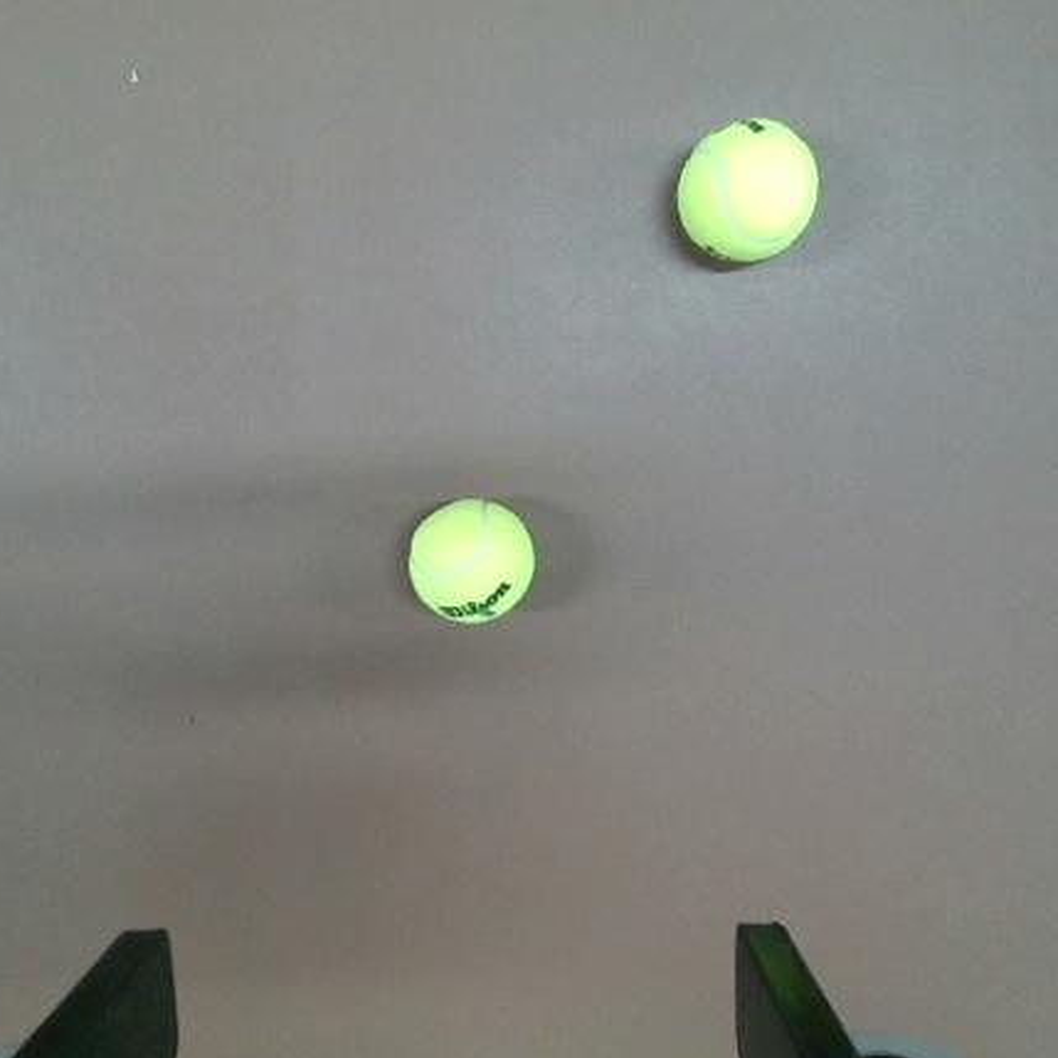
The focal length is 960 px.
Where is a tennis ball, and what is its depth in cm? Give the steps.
Position in the image: (750, 178)
Endpoints: (684, 223), (812, 159)
Apparent span = sqrt((812 - 684)^2 + (223 - 159)^2) = 143 px
Real span: about 6.6 cm
Distance = focal length * real span / apparent span = 960 * 6.6 / 143 = 44.3 cm
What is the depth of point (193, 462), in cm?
55.3
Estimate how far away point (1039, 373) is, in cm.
52.4
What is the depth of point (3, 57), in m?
0.50
